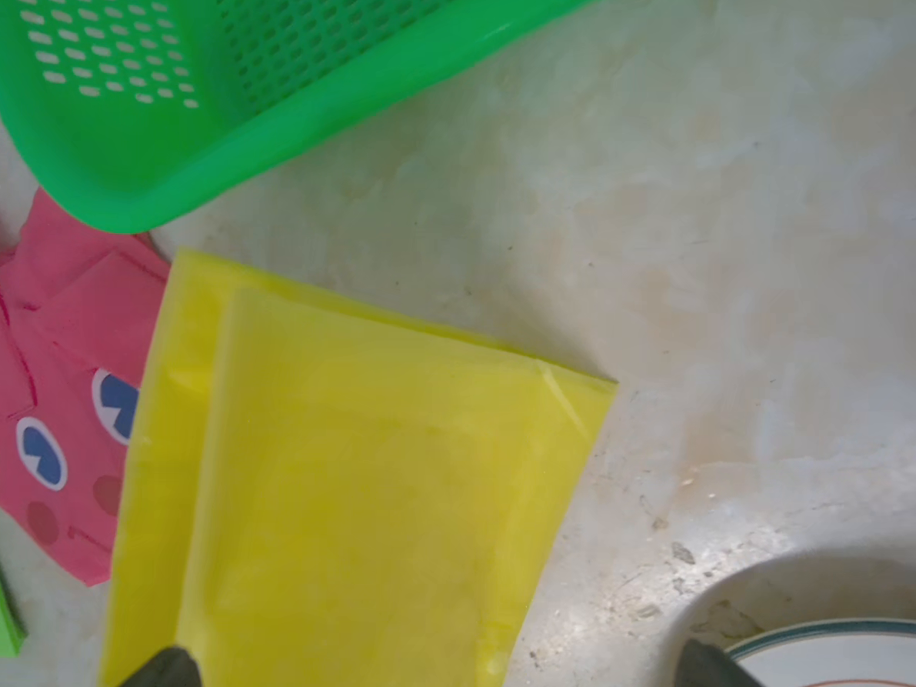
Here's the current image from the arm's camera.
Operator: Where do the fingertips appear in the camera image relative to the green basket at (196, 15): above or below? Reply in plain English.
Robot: In the camera image, the fingertips are below the green basket at (196, 15).
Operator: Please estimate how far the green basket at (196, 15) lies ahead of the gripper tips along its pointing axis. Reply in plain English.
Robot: Looking down the gripper's axis, the fingertips are behind the green basket at (196, 15) by 24.5 centimeters.
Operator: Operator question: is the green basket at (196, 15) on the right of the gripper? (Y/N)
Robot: N
